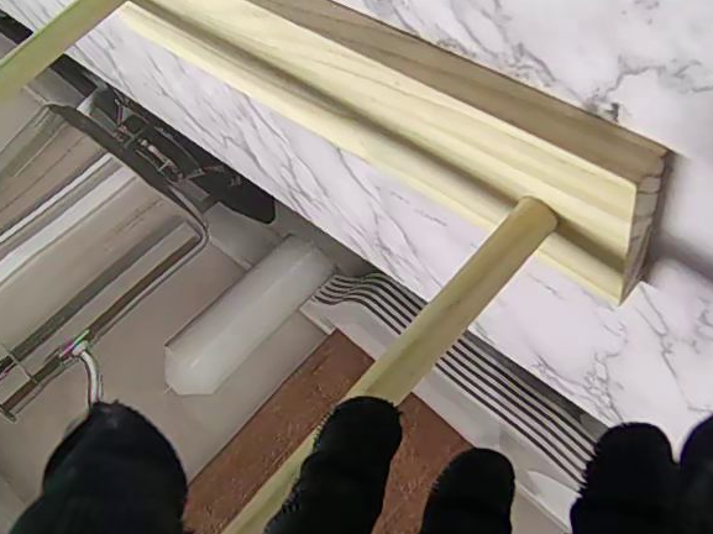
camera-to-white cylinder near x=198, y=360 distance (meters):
0.544
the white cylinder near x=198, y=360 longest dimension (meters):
0.163
